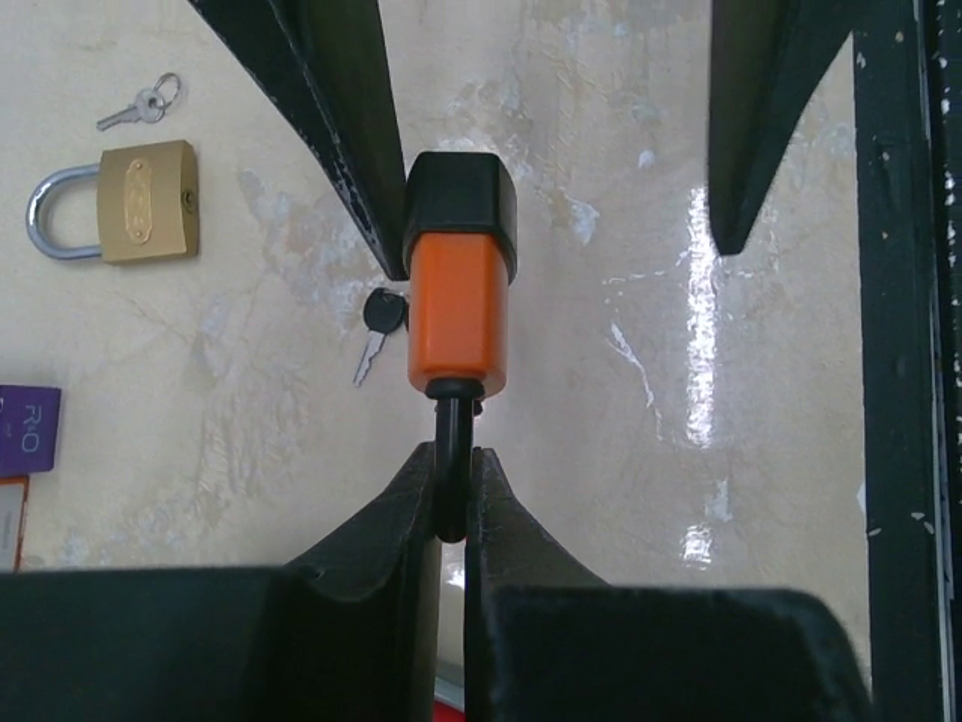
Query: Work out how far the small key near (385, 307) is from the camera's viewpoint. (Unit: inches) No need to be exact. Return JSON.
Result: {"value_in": 12}
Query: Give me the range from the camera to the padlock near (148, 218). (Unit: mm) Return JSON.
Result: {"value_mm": 320}
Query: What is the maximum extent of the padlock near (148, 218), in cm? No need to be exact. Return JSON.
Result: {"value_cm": 10}
